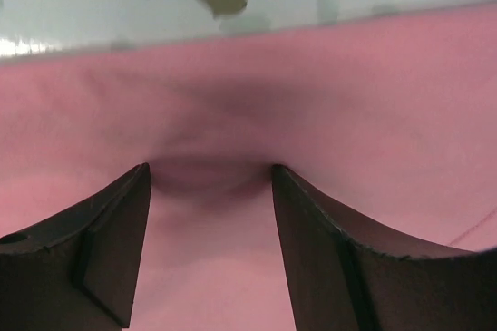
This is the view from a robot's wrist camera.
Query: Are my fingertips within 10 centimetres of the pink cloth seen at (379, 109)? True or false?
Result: True.
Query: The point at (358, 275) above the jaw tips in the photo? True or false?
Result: False.
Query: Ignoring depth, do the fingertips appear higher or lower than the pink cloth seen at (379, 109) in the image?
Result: Lower.
